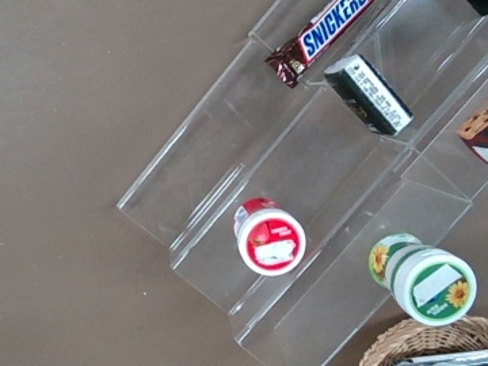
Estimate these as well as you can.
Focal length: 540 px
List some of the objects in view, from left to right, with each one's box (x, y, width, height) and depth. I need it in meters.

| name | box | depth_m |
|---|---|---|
| white and red container | [233, 198, 73, 79] | 0.400 |
| chocolate bar | [325, 54, 87, 82] | 0.424 |
| white and green container | [369, 233, 108, 92] | 0.378 |

